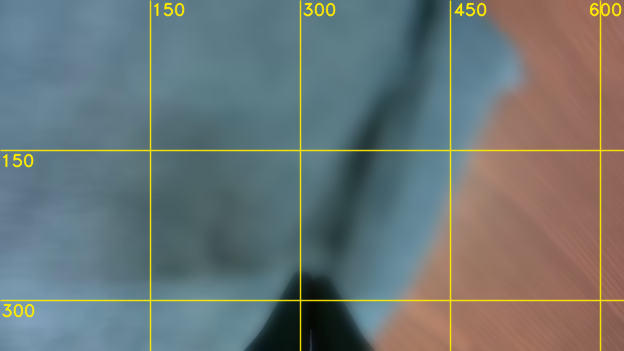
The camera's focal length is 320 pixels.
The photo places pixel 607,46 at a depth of 7.7 inches.
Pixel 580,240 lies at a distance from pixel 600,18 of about 5.7 inches.
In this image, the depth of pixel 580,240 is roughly 8.6 inches.
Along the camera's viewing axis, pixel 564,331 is 9.0 inches out.
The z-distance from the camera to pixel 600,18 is 7.6 inches.
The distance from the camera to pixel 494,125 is 7.7 inches.
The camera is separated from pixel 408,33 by 7.0 inches.
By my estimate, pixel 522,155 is 7.9 inches from the camera.
